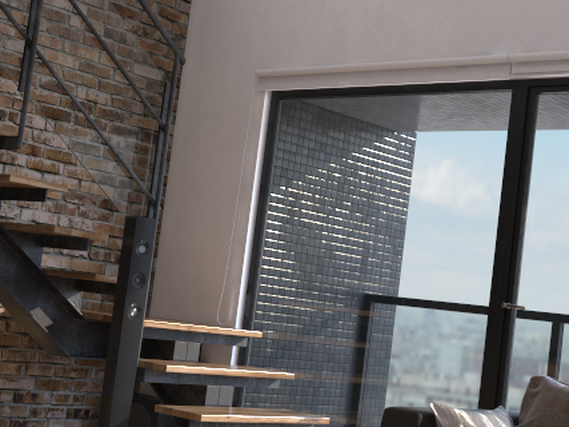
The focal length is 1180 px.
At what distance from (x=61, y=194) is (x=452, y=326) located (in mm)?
2235

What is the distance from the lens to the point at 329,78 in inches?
242

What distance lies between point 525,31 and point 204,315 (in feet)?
7.77

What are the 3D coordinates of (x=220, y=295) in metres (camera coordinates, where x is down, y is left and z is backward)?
(0.45, 0.35, -6.46)

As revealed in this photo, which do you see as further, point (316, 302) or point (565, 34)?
point (316, 302)

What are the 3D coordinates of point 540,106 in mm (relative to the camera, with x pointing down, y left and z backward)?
(-490, -1169, -5376)

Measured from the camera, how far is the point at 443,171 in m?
5.66

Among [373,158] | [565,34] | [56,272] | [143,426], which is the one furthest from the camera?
[143,426]

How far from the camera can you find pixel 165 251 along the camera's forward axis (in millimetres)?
6811

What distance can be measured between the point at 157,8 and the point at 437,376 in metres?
2.73

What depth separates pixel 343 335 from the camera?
234 inches

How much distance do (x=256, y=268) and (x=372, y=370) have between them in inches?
37.9

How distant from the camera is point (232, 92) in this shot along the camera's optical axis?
261 inches

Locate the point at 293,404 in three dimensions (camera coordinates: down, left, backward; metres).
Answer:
(0.98, -0.05, -6.08)

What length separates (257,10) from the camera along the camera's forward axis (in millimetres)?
6590

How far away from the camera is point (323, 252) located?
6098 millimetres

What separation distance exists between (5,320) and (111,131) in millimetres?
1365

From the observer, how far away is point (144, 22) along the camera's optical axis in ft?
22.0

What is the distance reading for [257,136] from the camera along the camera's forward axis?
254 inches

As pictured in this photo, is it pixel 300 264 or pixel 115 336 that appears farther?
pixel 300 264

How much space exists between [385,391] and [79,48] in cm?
217

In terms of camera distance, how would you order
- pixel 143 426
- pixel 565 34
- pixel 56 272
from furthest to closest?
pixel 143 426, pixel 56 272, pixel 565 34
